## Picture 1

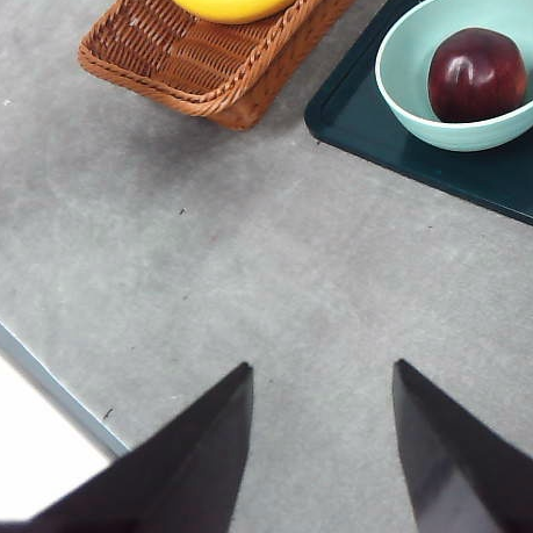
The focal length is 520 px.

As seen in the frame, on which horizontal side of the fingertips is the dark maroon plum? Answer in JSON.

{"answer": "right"}

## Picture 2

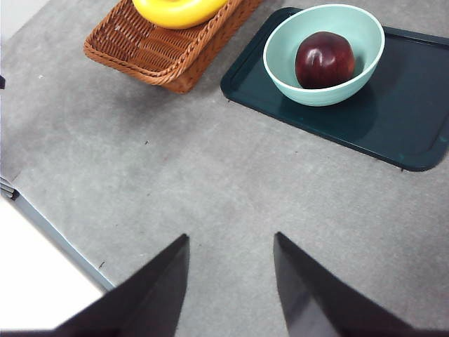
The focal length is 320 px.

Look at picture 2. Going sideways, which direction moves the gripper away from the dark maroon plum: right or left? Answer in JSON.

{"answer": "left"}

